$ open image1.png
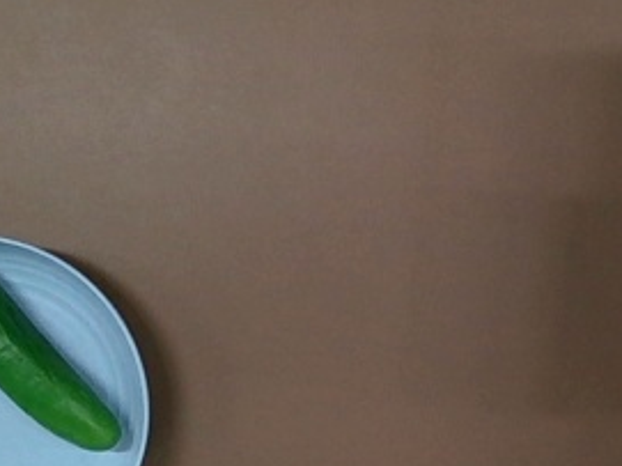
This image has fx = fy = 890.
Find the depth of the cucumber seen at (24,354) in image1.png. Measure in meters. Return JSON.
{"estimate_m": 0.599}

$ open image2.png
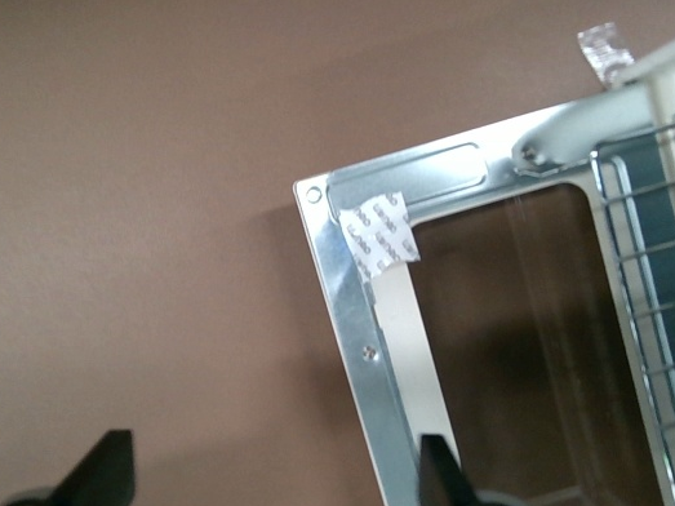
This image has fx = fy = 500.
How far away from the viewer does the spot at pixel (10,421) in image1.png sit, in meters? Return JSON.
{"estimate_m": 0.640}

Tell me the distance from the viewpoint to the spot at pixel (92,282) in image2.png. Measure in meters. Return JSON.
{"estimate_m": 0.265}

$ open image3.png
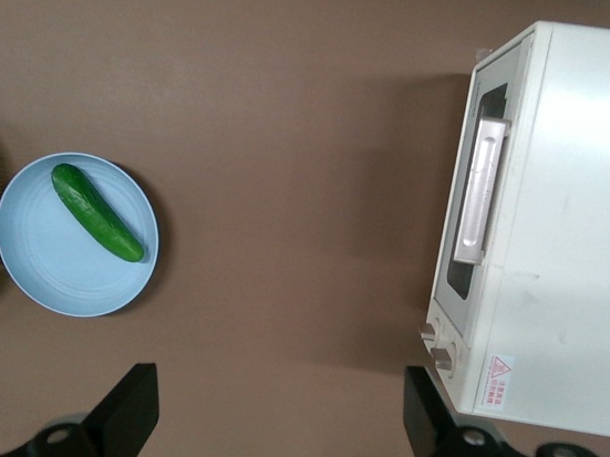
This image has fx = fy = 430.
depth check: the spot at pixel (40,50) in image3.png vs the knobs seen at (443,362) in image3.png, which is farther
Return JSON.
{"estimate": "spot at pixel (40,50) in image3.png"}

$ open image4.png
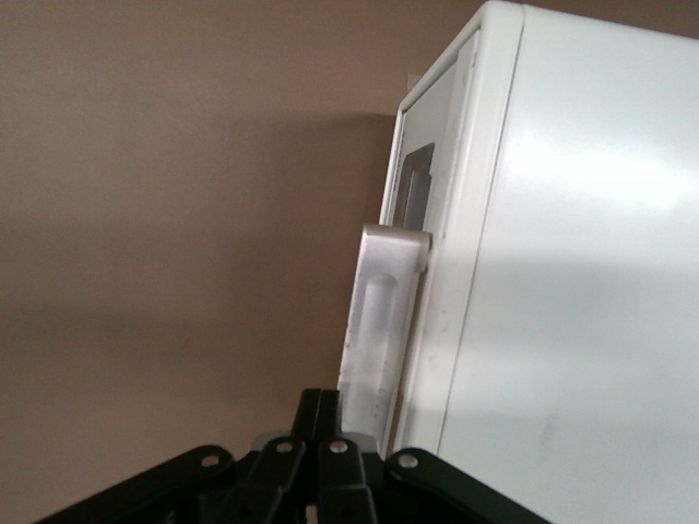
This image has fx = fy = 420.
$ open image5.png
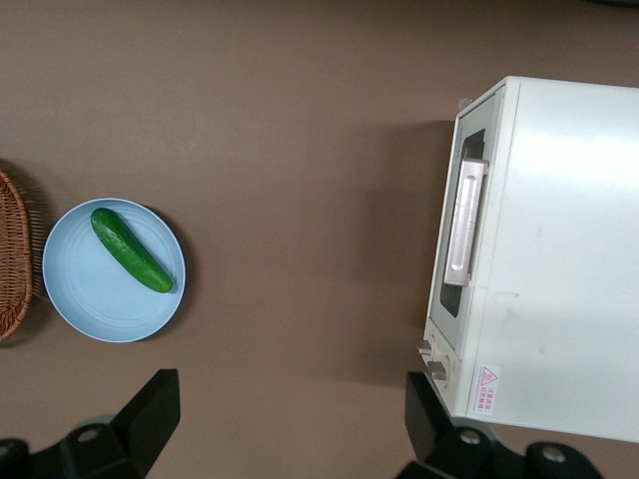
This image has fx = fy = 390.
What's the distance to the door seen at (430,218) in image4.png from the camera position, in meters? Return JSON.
{"estimate_m": 0.165}

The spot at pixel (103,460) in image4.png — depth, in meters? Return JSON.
{"estimate_m": 0.361}

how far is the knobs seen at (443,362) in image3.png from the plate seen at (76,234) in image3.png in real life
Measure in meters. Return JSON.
{"estimate_m": 0.504}

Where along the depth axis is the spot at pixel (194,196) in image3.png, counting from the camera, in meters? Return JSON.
{"estimate_m": 0.589}

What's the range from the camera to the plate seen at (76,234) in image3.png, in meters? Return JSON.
{"estimate_m": 0.599}

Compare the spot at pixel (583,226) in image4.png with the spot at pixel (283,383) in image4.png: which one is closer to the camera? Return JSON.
{"estimate": "spot at pixel (583,226) in image4.png"}

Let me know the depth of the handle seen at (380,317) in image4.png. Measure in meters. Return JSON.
{"estimate_m": 0.164}

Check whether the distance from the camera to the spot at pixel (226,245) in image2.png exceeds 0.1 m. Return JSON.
{"estimate": true}

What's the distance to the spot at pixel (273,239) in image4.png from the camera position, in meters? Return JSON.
{"estimate_m": 0.347}

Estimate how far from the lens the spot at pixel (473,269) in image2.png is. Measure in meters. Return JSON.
{"estimate_m": 0.271}

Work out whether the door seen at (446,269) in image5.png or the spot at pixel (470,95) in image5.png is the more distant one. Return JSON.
{"estimate": "spot at pixel (470,95) in image5.png"}

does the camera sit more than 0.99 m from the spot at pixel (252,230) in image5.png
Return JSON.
{"estimate": false}

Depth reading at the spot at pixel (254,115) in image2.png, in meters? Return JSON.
{"estimate_m": 0.266}

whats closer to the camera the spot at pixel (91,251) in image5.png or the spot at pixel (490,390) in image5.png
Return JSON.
{"estimate": "spot at pixel (490,390) in image5.png"}

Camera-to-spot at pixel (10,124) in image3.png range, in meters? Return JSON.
{"estimate_m": 0.588}

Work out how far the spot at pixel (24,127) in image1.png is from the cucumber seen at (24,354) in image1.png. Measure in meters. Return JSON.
{"estimate_m": 0.155}

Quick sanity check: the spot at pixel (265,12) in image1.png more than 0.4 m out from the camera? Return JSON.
{"estimate": true}

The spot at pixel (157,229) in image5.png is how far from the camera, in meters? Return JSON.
{"estimate_m": 0.591}

